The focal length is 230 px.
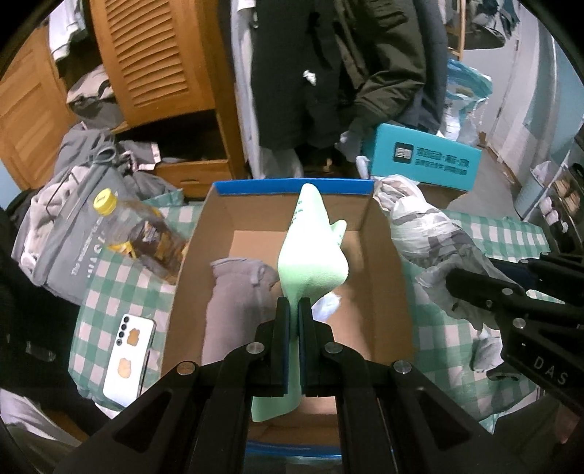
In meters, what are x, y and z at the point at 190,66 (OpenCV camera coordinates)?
(-0.279, -0.497, 0.424)

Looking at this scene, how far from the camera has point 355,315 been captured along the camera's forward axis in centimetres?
28.9

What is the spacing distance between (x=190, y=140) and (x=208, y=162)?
13.43 inches

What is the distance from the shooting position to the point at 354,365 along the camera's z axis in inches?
2.69

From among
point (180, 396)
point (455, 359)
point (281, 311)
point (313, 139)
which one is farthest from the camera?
point (313, 139)

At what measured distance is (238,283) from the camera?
0.259 m

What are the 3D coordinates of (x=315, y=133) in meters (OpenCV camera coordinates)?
(0.065, -0.291, 0.526)

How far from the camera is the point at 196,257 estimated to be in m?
0.250

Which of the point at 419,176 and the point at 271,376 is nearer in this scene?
the point at 271,376

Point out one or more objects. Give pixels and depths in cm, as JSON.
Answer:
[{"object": "white phone", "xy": [128, 357], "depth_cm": 25.2}, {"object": "yellow cap", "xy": [105, 202], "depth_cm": 18.5}, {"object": "grey sock", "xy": [233, 302], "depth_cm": 25.2}, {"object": "teal box", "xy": [422, 159], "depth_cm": 46.3}, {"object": "open cardboard box", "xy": [386, 292], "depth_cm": 23.2}, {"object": "light green cloth", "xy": [310, 256], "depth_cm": 13.1}]

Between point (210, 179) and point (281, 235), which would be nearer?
point (281, 235)

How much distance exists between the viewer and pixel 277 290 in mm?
319

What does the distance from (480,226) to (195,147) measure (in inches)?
45.20

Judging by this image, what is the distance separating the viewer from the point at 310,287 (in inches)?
5.06

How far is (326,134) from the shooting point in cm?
52.2

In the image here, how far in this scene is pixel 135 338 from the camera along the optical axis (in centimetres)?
27.4

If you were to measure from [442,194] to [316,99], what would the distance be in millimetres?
452

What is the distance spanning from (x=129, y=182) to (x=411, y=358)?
0.938 m
